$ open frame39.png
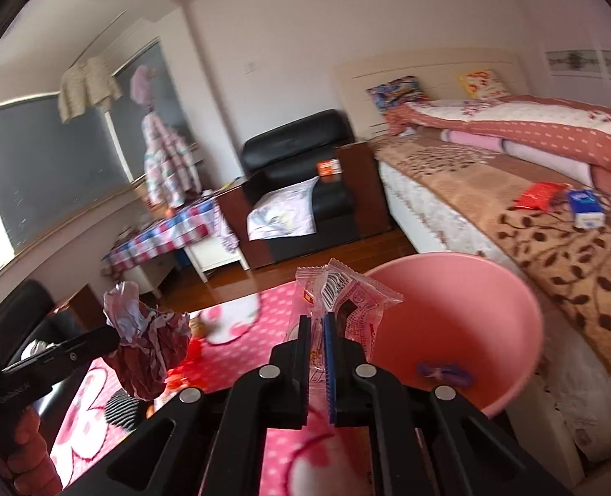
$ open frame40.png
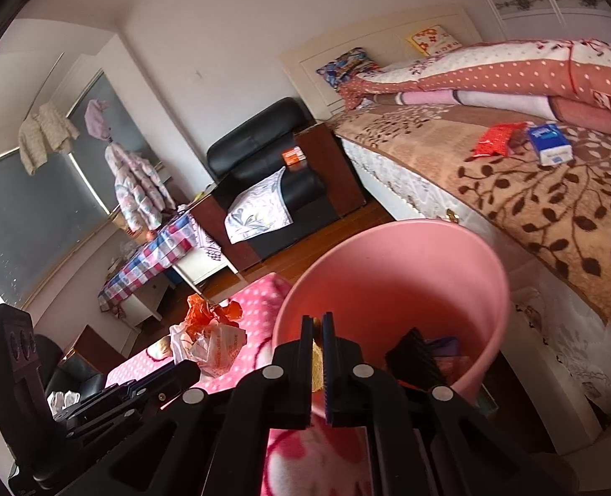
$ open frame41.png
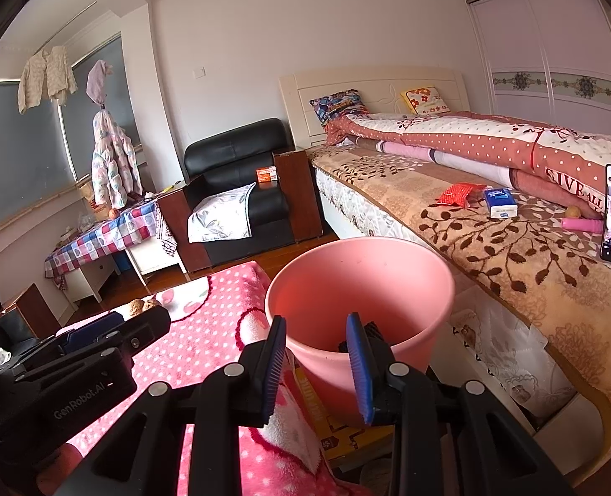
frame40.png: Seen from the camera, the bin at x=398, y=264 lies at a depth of 0.31 m.
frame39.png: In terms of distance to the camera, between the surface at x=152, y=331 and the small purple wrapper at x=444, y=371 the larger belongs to the small purple wrapper at x=444, y=371.
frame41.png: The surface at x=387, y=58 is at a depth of 1.70 m.
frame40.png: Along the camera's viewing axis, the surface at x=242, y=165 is 1.75 m out.
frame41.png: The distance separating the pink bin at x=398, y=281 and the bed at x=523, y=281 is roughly 0.19 m.
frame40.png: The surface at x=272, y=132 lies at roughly 1.69 m from the camera.
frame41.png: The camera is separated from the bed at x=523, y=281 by 0.24 m.
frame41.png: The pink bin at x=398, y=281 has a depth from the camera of 0.38 m.
